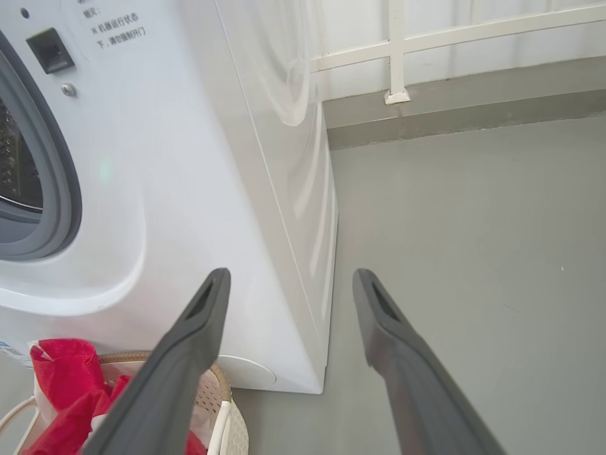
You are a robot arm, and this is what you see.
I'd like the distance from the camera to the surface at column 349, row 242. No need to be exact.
Roughly 68 cm.

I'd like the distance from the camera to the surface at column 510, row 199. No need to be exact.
Roughly 69 cm.

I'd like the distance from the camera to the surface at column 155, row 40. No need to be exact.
Roughly 16 cm.

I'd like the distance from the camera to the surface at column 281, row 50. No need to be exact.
Roughly 33 cm.

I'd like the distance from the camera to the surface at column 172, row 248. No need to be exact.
Roughly 25 cm.

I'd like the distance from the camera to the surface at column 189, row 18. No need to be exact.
Roughly 16 cm.

